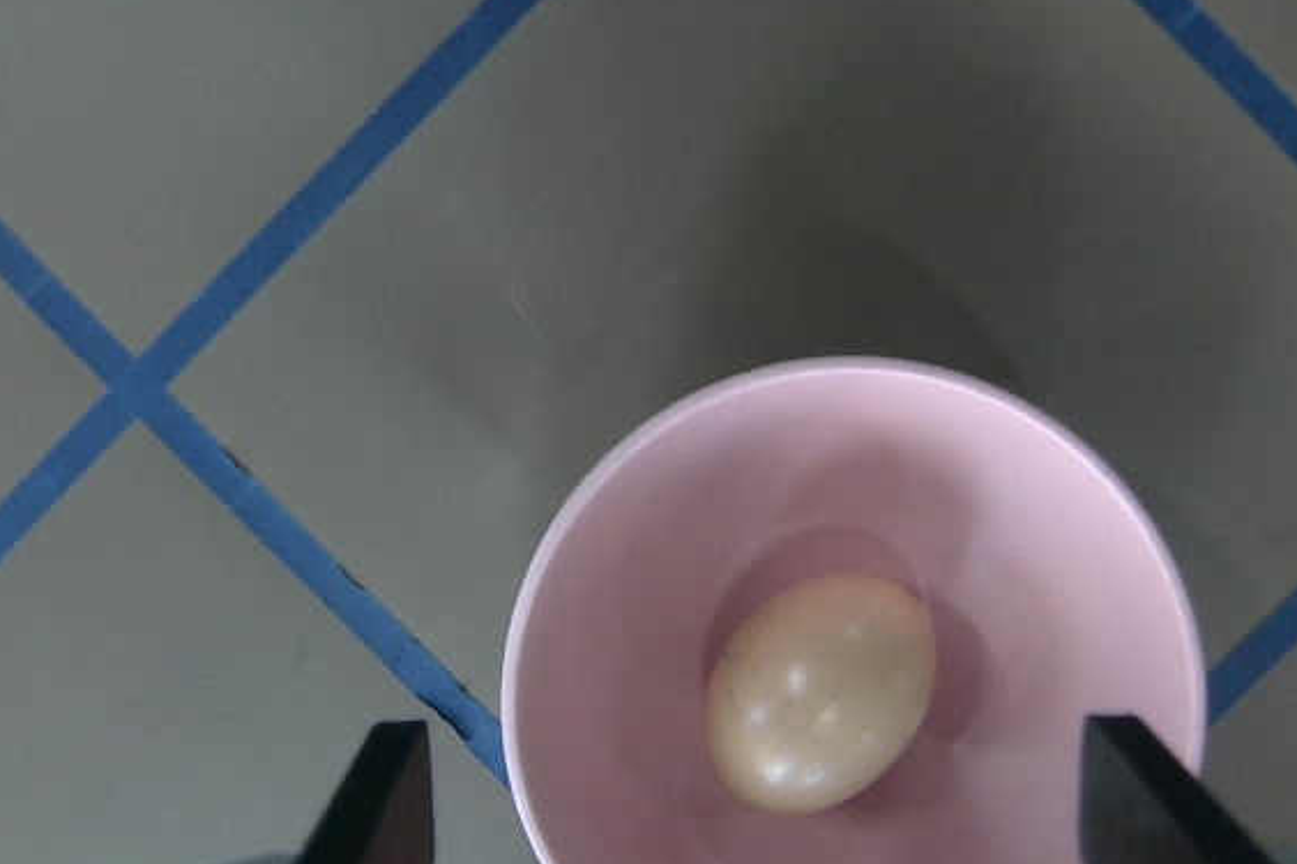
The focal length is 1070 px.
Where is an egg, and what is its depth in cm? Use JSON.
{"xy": [821, 685], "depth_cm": 22.6}
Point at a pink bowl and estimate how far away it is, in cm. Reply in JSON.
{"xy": [913, 473], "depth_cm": 23.9}
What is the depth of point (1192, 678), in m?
0.205
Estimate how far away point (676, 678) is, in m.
0.251
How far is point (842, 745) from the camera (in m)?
0.224
